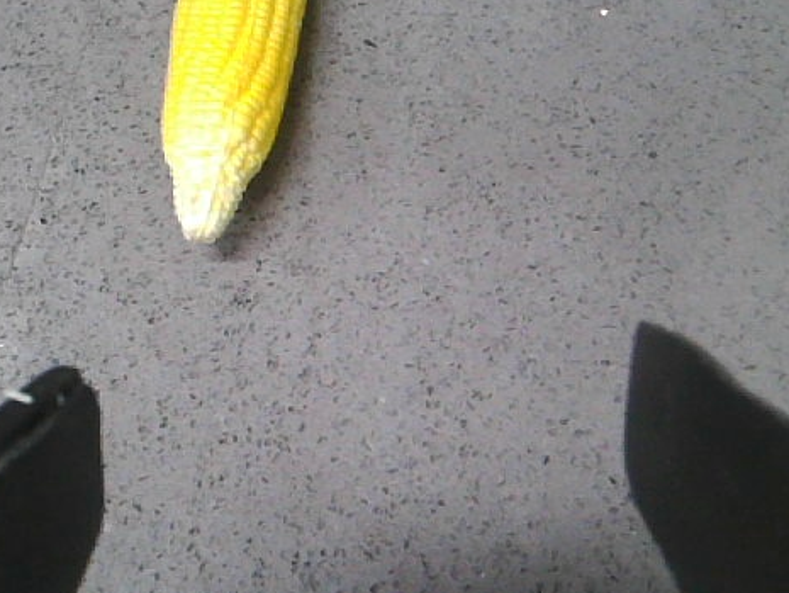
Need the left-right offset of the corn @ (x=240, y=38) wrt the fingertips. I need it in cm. left 4.6
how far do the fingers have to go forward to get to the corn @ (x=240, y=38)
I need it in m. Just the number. 0.207
